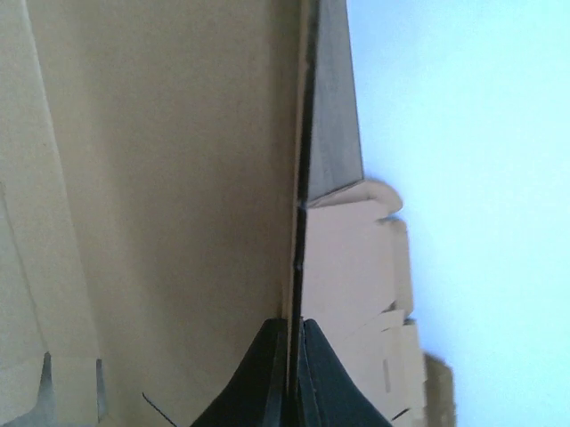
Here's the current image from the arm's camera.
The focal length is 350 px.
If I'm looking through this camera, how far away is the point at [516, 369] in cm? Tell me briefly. Seen from the camera, the point at [516, 369] lies at a depth of 49.1 cm.
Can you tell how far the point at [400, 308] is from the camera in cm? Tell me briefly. Measured from the camera, the point at [400, 308] is 53.4 cm away.
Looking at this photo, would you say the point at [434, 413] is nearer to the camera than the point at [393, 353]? Nope
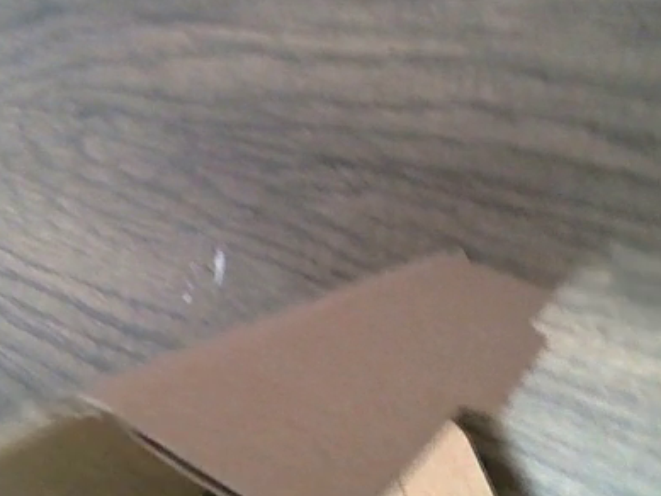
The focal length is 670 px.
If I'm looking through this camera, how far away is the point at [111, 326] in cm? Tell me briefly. Seen from the camera, the point at [111, 326] lies at a depth of 24.2 cm.
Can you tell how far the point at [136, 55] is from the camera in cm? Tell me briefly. Measured from the camera, the point at [136, 55] is 24.2 cm away.
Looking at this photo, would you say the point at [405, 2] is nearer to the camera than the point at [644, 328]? Nope
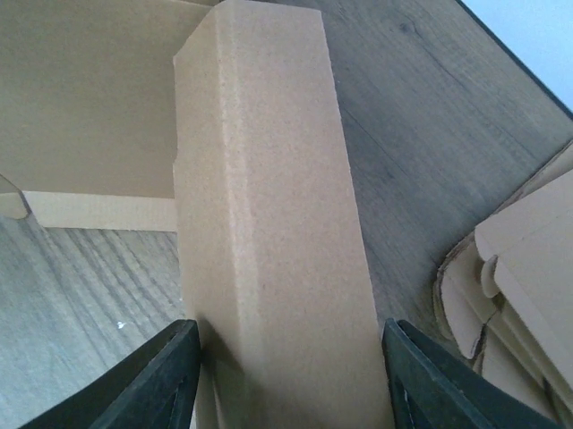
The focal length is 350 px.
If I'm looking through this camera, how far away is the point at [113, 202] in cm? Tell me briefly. Seen from the camera, the point at [113, 202] lies at a depth of 27.1 cm.
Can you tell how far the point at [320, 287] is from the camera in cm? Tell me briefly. Measured from the camera, the point at [320, 287] is 8.5 cm away.
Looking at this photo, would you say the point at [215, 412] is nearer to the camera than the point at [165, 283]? Yep
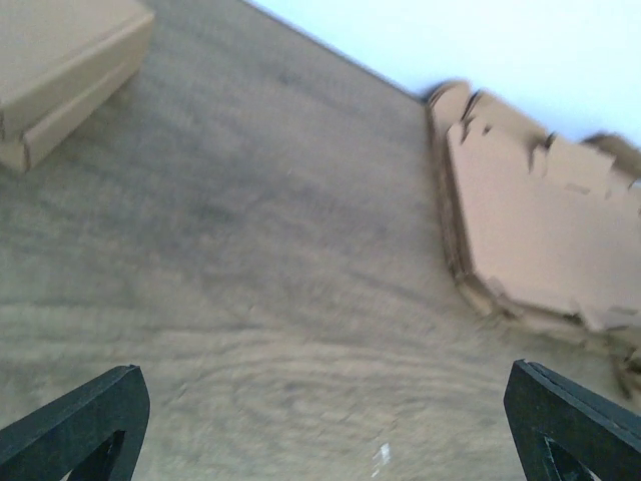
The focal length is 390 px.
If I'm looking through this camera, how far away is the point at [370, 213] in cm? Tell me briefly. Seen from the camera, the point at [370, 213] lies at a depth of 40.3 cm.
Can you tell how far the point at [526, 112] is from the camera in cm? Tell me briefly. Measured from the camera, the point at [526, 112] is 61.6 cm away.
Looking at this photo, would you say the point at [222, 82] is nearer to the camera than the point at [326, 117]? Yep
